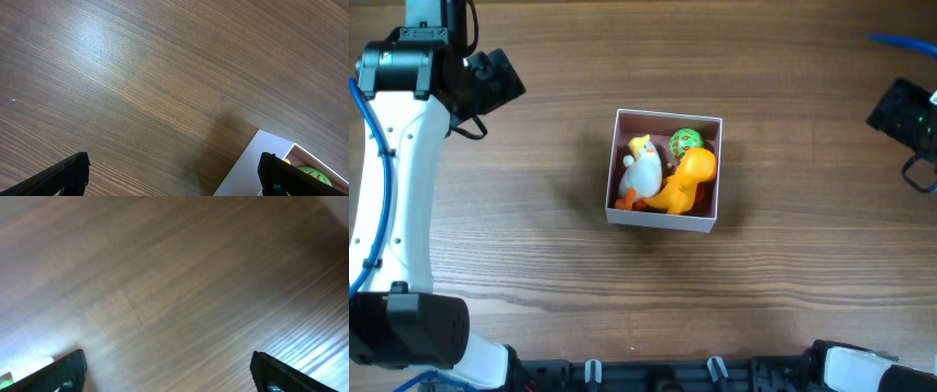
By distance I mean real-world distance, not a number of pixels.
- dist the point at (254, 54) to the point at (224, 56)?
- 0.063 m
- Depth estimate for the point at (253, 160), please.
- 0.313 m
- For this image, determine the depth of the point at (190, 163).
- 0.342 m
